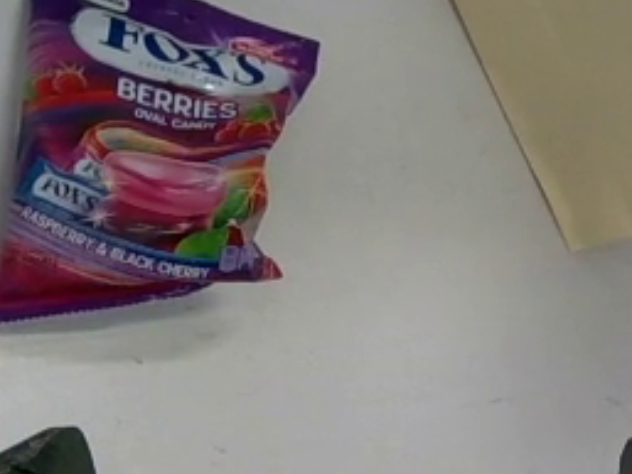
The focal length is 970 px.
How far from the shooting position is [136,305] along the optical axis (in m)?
0.444

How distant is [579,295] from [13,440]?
0.392 metres

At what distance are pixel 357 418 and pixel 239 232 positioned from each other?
147 millimetres

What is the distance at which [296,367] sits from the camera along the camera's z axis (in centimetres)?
48.9

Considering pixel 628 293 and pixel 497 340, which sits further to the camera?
pixel 628 293

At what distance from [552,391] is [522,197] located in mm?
128

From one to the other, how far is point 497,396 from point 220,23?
267mm

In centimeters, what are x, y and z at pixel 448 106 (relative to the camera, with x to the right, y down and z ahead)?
(8.3, -7.9, 60.5)

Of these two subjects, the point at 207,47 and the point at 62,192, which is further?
the point at 207,47

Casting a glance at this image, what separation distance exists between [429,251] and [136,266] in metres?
0.219

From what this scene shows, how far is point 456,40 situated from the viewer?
2.050 ft

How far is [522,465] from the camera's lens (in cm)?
57.2

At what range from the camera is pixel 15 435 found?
396 millimetres

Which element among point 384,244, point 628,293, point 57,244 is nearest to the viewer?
point 57,244

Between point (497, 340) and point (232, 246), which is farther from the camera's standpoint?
point (497, 340)

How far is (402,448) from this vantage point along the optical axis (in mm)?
517

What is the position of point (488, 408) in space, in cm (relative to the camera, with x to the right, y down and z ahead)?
(10.3, 10.3, 56.6)

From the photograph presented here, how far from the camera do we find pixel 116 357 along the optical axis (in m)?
0.432

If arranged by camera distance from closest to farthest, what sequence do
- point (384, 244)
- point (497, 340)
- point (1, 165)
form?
point (1, 165) < point (384, 244) < point (497, 340)

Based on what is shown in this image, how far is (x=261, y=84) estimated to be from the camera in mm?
459

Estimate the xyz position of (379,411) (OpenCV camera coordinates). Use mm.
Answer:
(35, 95, 515)

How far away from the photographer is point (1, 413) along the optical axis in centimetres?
39.5

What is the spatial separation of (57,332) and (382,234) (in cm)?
20.0
